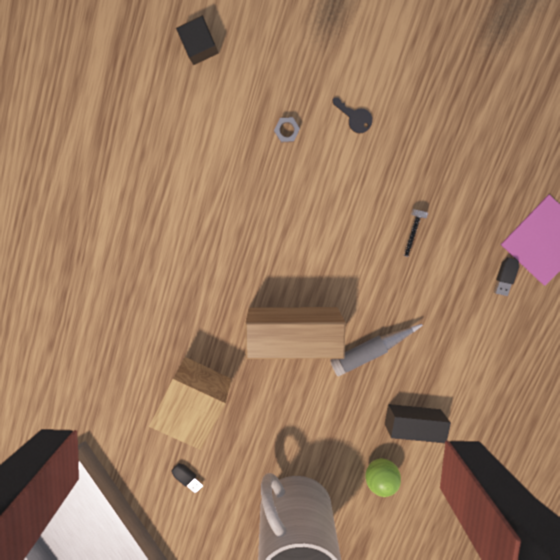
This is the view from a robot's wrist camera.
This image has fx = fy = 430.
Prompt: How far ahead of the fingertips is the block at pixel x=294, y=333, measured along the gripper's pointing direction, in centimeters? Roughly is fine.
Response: I'd say 24cm.

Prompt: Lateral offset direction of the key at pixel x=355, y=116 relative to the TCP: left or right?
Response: Right, as far as I can tell.

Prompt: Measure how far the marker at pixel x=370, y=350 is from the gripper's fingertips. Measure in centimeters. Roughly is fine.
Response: The marker at pixel x=370, y=350 is 29cm away.

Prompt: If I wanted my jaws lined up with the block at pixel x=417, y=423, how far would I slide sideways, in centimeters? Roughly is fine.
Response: Something like 14cm right.

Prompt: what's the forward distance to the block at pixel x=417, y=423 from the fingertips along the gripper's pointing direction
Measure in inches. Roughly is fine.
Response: 10in more.

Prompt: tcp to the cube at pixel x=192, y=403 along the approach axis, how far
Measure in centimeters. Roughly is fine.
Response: About 24cm.

